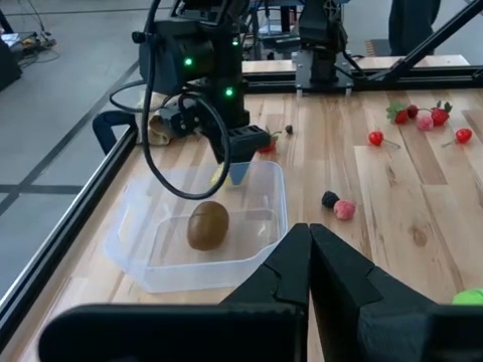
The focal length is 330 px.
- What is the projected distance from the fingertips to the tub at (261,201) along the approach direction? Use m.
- 0.346 meters
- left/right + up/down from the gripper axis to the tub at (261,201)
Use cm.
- left 4.5 centimeters, down 13.3 centimeters
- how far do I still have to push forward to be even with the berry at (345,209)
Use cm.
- 30.6 centimeters
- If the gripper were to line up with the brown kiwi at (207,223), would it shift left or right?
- left
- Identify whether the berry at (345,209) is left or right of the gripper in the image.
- right
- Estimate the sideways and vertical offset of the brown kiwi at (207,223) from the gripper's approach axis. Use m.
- left 0.106 meters, down 0.130 meters
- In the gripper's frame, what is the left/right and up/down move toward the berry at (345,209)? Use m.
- right 0.072 meters, down 0.128 meters
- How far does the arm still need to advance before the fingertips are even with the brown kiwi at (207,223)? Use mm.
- 268 millimeters
